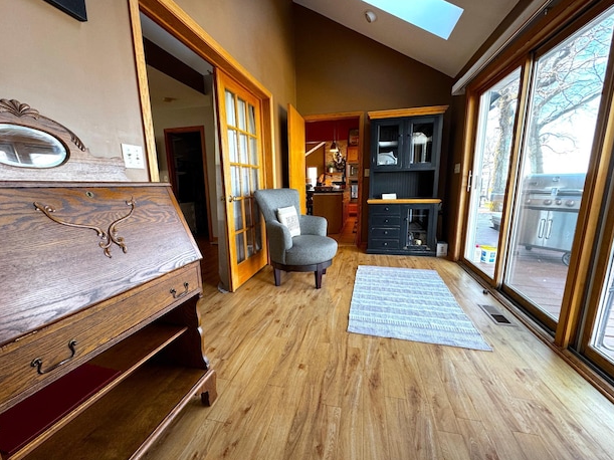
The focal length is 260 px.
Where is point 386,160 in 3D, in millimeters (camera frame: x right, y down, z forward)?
(1060, -934, 3537)

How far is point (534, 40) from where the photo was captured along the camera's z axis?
5.99 feet

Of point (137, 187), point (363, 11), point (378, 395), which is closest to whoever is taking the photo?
point (137, 187)

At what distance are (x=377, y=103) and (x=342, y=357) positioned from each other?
348cm

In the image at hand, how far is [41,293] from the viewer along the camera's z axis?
60 cm

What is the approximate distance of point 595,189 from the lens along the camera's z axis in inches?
53.1

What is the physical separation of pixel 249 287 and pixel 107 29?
2042mm

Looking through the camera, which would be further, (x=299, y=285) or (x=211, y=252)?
(x=211, y=252)

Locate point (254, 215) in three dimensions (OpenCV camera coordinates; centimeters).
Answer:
(-60, -16, 297)

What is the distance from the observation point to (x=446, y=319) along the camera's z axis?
187 centimetres

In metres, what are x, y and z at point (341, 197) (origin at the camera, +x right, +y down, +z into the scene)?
(0.67, -0.64, 5.16)

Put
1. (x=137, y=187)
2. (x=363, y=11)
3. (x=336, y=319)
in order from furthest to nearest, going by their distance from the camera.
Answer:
(x=363, y=11) → (x=336, y=319) → (x=137, y=187)

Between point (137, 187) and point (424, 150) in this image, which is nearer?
point (137, 187)

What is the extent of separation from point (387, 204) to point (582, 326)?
2.25m

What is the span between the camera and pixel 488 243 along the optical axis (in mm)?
2977

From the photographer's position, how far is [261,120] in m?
3.07

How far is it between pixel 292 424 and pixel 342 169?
7.53m

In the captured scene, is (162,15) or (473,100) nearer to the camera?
(162,15)

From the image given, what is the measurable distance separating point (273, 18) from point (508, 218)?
3230 mm

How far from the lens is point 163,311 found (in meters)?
0.92

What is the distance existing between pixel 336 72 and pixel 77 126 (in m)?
3.65

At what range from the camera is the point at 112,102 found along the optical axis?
112 centimetres

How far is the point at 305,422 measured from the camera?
3.61 ft
